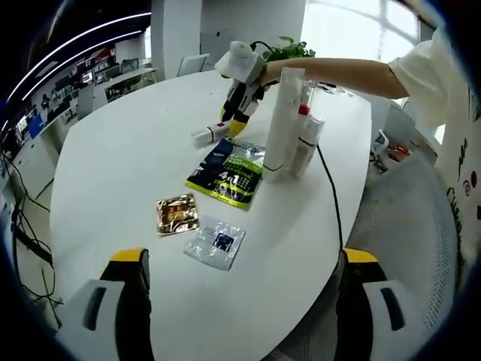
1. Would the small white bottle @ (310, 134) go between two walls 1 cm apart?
nope
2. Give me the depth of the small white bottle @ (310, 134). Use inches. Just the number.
8.6
